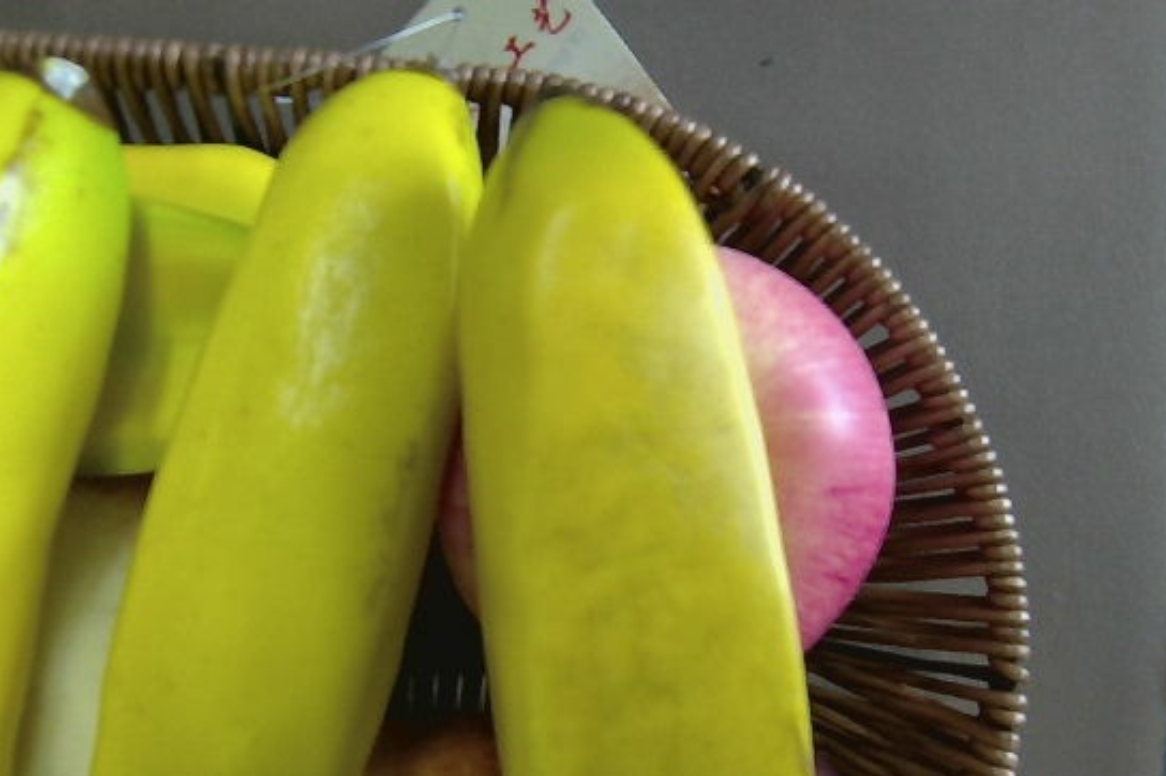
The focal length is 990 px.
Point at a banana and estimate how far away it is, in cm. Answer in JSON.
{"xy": [637, 601], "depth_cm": 10.9}
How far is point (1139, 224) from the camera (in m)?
0.230
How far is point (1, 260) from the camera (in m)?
0.134
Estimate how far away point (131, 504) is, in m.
0.172
